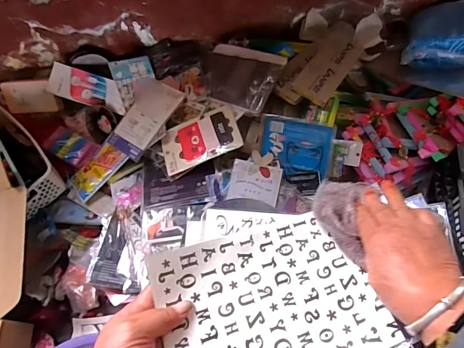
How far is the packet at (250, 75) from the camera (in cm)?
86.1
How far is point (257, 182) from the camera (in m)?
0.767
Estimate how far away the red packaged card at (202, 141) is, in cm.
82.1
